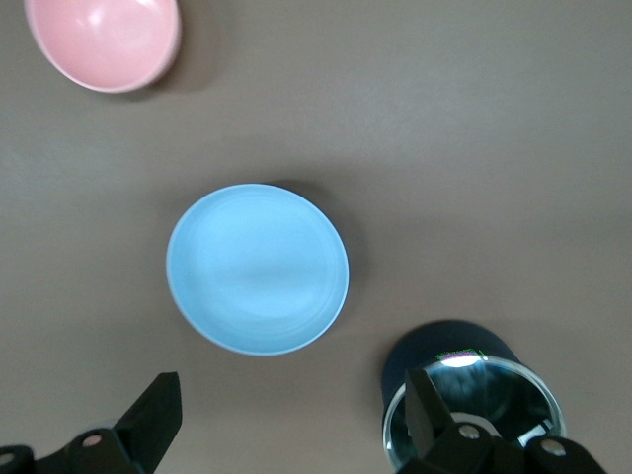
depth of the point at [383, 338] relative to the point at [159, 52], how much more
A: 11.2 cm B: 4.0 cm C: 6.7 cm
=> C: 6.7 cm
depth of the point at [587, 118]
A: 79.8 cm B: 54.9 cm C: 116.0 cm D: 37.8 cm
=> D: 37.8 cm
What's the range from the camera to the point at [386, 101]?
A: 58.1 cm B: 39.0 cm
=> B: 39.0 cm
What's the range from the camera to the point at [241, 87]?
A: 39.8 cm B: 19.2 cm
=> A: 39.8 cm
Quick one: depth of the point at [606, 302]?
A: 29.5 cm B: 41.8 cm
=> B: 41.8 cm
